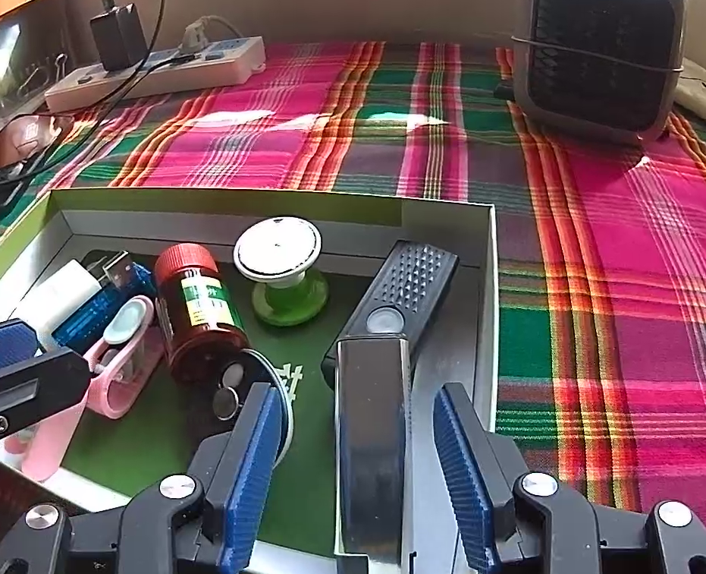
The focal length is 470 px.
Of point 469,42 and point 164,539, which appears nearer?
point 164,539

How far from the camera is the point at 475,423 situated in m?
0.098

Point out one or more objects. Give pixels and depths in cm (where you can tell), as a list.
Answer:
- black shaver [383, 369]: 13.7 cm
- box [483, 256]

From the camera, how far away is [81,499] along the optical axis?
5.47 inches

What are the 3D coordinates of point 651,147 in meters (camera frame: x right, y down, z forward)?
(0.218, -0.101, 0.281)

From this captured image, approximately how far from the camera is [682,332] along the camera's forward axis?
0.561 feet

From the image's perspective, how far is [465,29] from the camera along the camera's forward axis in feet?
1.423

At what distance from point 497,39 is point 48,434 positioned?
505 mm

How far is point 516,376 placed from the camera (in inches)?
6.61

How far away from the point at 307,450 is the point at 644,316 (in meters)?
0.154

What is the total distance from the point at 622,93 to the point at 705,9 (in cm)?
26.6

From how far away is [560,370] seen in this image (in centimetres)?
16.7

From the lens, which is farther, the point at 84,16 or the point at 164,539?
the point at 84,16

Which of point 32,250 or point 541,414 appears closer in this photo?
point 541,414

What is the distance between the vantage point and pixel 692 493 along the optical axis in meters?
0.123

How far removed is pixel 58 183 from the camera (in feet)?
0.964

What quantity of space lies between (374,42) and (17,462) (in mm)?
467

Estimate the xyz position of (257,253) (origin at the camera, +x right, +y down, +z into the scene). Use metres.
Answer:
(-0.036, -0.012, 0.174)
